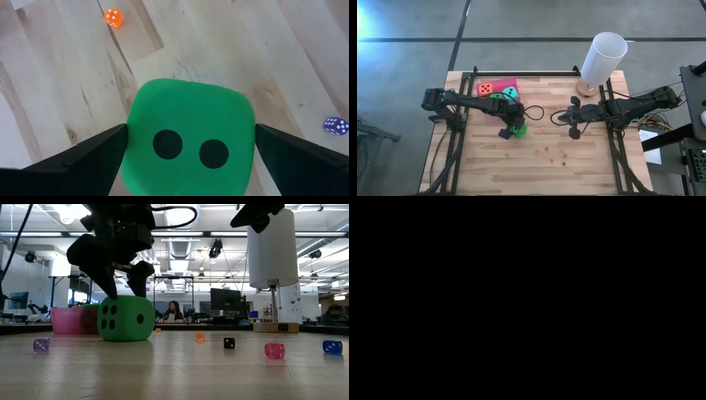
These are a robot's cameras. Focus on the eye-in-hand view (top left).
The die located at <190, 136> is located 0.7 centimetres from the end effector's fingertips.
